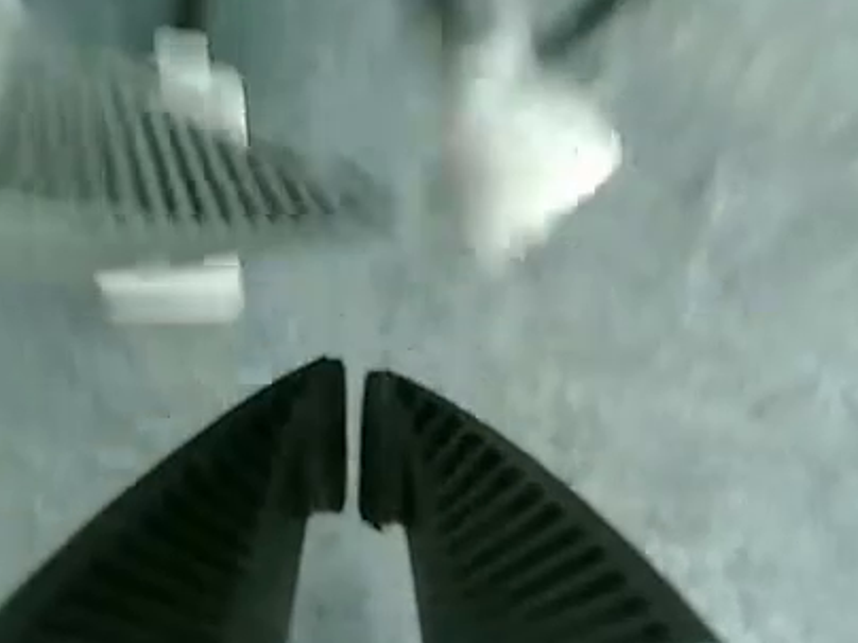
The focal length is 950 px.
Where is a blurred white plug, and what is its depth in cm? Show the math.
Position in the image: (525, 160)
Edges: (455, 83), (566, 214)
Size in the image = √((566 - 455)² + (214 - 83)²) = 172 px
Actual size ≈ 4.0 cm
Distance = focal length × actual size / size in the image = 950 × 4.0 / 172 = 22.1 cm
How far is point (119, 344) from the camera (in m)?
0.218
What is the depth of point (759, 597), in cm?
22.1
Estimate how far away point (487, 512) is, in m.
0.101
